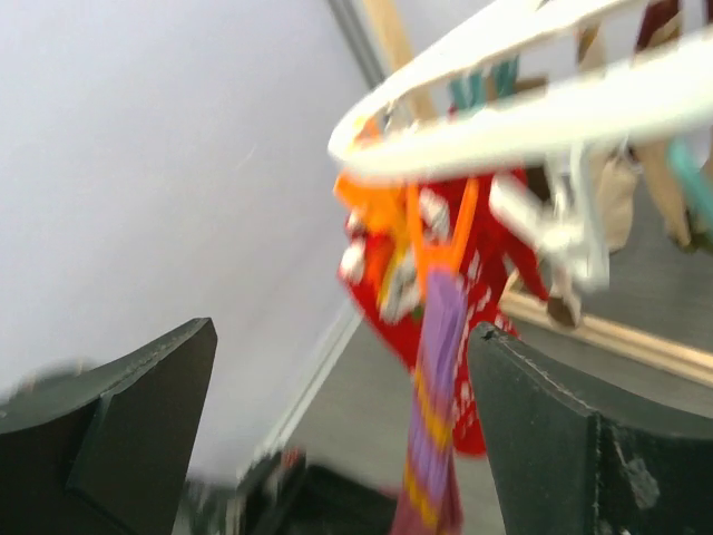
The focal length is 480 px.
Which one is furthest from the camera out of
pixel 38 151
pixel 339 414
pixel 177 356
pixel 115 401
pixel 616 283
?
pixel 339 414

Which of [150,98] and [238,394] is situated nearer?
[150,98]

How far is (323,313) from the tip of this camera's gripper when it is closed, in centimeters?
70.9

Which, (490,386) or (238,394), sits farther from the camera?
(238,394)

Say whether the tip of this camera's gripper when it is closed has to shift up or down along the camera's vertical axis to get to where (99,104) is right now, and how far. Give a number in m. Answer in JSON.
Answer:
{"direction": "up", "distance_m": 0.208}

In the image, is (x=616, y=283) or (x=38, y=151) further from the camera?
(x=616, y=283)

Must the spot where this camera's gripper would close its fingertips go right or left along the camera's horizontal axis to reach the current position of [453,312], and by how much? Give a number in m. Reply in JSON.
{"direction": "right", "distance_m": 0.049}

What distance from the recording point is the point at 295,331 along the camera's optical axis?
810 mm

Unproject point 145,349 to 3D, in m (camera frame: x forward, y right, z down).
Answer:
(0.113, -0.050, 0.020)

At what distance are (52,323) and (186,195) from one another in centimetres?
22.5

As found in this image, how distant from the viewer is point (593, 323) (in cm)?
56.1

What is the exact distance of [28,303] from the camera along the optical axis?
515mm

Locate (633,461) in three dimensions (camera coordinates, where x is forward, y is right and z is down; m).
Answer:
(0.064, 0.037, 0.026)

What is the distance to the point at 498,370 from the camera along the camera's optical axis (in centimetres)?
12.0

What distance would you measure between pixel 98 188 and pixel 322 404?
41.8cm

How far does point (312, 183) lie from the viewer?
31.67 inches

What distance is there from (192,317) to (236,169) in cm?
21.9

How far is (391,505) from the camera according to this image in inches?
11.24

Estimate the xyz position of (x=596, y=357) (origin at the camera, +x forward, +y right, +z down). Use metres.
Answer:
(0.573, 0.284, 0.107)

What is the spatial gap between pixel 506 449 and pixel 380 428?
0.555m

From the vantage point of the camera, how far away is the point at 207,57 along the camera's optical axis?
64.2 cm

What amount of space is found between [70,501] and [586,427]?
0.268ft

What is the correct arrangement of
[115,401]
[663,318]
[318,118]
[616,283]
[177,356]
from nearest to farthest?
[115,401]
[177,356]
[663,318]
[616,283]
[318,118]

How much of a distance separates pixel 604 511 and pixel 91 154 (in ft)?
2.001

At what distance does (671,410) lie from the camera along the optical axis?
8.0 centimetres

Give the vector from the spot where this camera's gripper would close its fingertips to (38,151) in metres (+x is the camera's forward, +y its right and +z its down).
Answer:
(0.359, -0.336, -0.145)

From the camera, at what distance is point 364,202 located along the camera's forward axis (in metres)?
0.278
